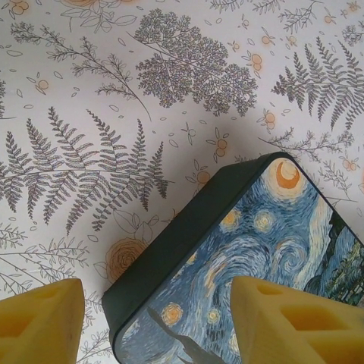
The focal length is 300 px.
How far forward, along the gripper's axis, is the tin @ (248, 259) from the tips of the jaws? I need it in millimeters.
82
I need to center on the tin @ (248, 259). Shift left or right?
right
